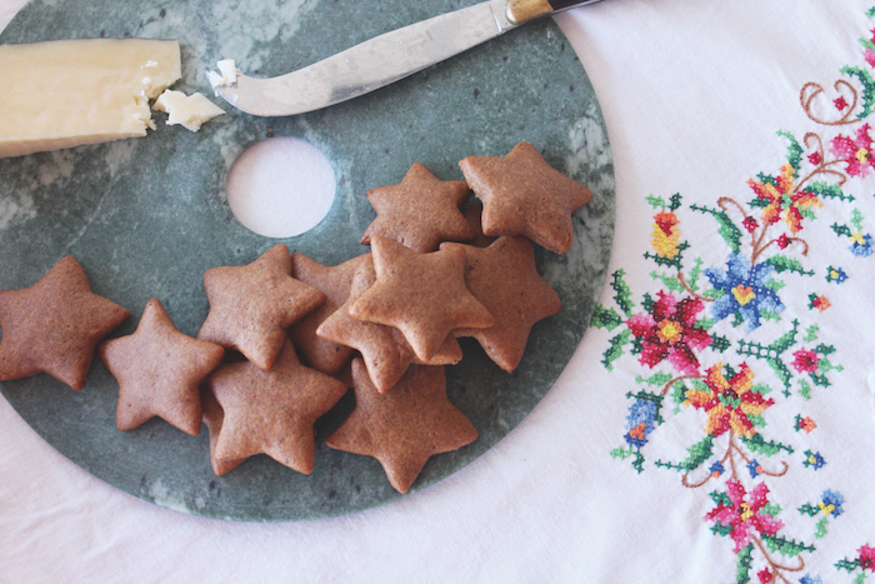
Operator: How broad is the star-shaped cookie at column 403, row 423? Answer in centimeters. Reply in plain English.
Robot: Around 5.4 cm, I'd say.
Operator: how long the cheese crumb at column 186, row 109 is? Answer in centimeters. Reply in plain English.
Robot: It measures roughly 2.9 cm.
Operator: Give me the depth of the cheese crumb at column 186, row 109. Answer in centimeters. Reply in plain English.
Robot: The camera is 38.2 cm from the cheese crumb at column 186, row 109.
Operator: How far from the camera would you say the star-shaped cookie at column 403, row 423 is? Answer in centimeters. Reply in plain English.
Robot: About 35.5 cm from the camera.
